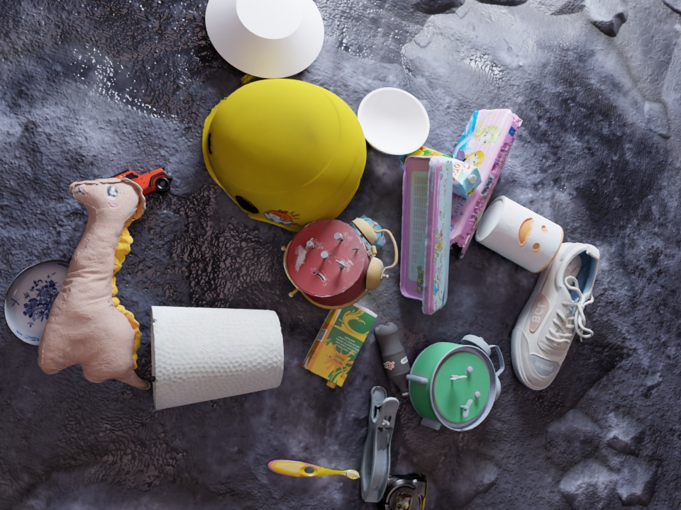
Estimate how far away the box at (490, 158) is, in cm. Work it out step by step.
Edges: (506, 109), (452, 246)
Actual span ≈ 22.7 cm
Apparent span = √((506 - 452)² + (246 - 109)²) = 147 px
Focal length ≈ 650 px
Distance from the camera = focal length × actual span / apparent span = 650 × 22.7 / 147 = 100.4 cm
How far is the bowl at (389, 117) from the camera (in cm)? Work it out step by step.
Edges: (358, 120), (429, 120)
Actual span ≈ 10.8 cm
Apparent span = 429 - 358 = 71 px
Distance from the camera = focal length × actual span / apparent span = 650 × 10.8 / 71 = 98.9 cm
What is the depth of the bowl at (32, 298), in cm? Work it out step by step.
Edges: (53, 260), (22, 341)
Actual span ≈ 11.3 cm
Apparent span = √((53 - 22)² + (341 - 260)²) = 87 px
Distance from the camera = focal length × actual span / apparent span = 650 × 11.3 / 87 = 84.4 cm
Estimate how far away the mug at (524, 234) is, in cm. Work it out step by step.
Edges: (483, 214), (555, 254)
Actual span ≈ 12.7 cm
Apparent span = √((555 - 483)² + (254 - 214)²) = 82 px
Distance from the camera = focal length × actual span / apparent span = 650 × 12.7 / 82 = 100.7 cm
